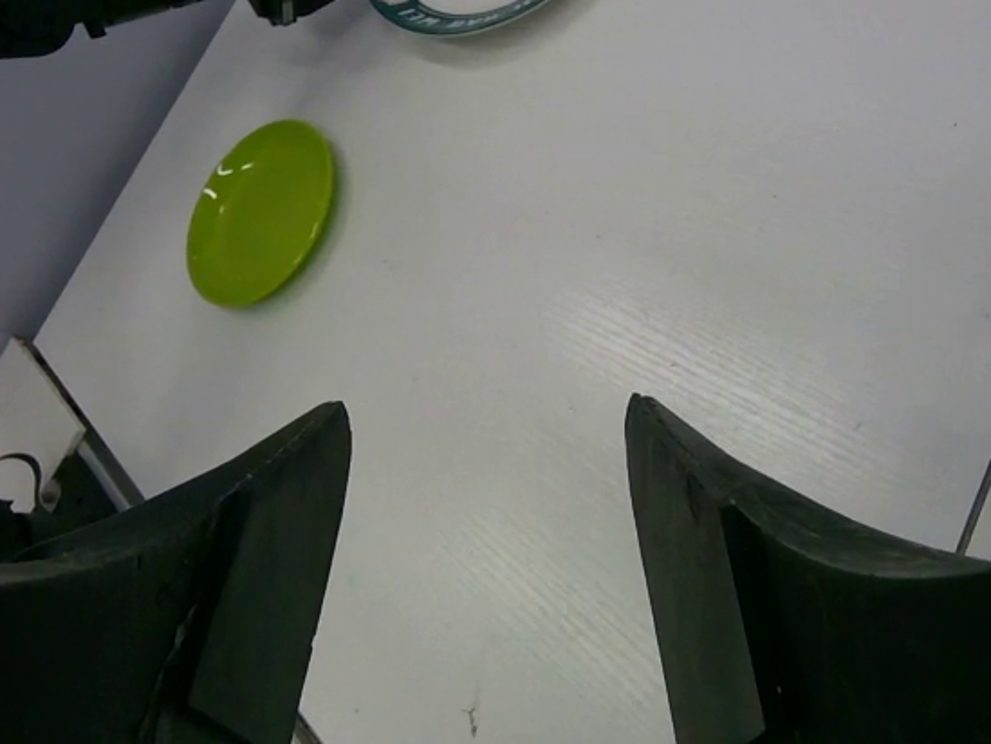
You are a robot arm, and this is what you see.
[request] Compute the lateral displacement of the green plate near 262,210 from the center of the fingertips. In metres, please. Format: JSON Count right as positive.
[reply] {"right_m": -0.181}
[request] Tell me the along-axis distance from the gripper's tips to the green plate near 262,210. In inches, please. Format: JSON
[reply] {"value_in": 12.9}
